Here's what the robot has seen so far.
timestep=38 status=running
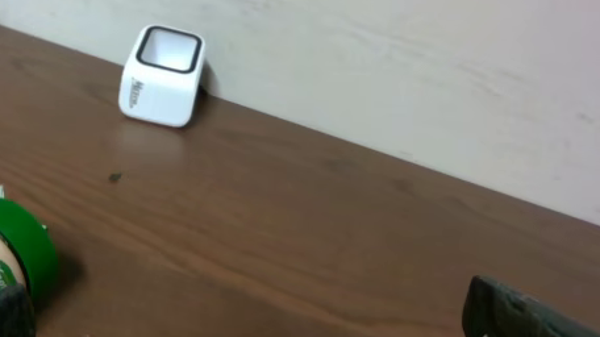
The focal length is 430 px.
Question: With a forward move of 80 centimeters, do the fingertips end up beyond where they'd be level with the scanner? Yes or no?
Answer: yes

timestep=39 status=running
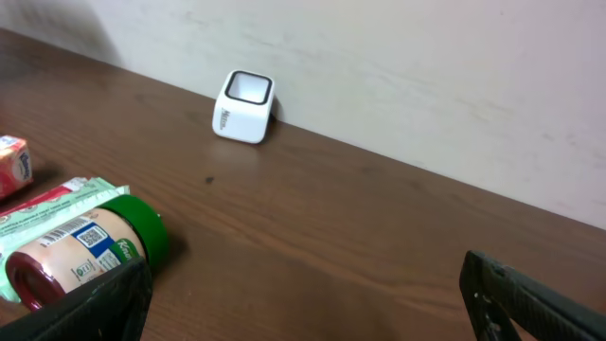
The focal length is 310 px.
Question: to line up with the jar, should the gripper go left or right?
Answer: left

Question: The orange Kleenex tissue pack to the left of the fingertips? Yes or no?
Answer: yes

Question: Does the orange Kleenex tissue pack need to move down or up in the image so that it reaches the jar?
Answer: down

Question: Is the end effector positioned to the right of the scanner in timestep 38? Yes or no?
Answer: yes

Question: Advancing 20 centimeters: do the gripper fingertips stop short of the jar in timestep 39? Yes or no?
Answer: no

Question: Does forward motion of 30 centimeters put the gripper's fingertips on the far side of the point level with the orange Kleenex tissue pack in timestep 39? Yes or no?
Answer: yes

